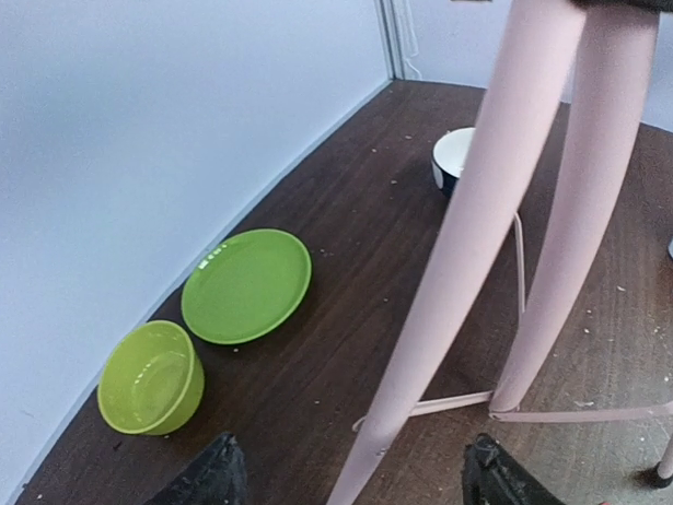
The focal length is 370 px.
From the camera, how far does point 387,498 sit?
0.22 m

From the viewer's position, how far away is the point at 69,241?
1.074ft

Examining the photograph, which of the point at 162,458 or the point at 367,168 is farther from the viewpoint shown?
the point at 367,168

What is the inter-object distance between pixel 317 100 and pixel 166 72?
27.8cm

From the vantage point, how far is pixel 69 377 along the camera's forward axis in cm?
34.6

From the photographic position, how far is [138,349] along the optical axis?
1.071 ft

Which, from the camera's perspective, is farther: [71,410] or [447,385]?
[71,410]

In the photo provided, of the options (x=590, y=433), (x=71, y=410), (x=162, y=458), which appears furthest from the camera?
(x=71, y=410)

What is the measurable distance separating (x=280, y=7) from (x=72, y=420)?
618mm

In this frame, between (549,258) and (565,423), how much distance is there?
19.7 cm

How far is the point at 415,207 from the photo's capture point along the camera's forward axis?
424mm

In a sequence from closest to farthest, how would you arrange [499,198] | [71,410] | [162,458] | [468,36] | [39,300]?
[499,198]
[162,458]
[39,300]
[71,410]
[468,36]

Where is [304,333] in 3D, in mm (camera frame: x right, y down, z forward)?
(-30, 77, 342)

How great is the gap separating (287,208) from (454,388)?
0.31 meters

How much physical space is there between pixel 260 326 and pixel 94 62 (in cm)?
33.1

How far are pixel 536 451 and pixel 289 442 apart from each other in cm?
19.5

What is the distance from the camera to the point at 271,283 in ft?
1.27

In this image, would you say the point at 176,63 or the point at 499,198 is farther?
the point at 176,63

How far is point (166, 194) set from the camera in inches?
16.37

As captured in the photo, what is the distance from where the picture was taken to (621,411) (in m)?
0.21

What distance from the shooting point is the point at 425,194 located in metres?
0.44

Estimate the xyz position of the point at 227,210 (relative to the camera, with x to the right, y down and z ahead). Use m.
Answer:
(-0.153, -0.059, 0.499)

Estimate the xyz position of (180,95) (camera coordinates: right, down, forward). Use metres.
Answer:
(-0.190, -0.190, 0.392)
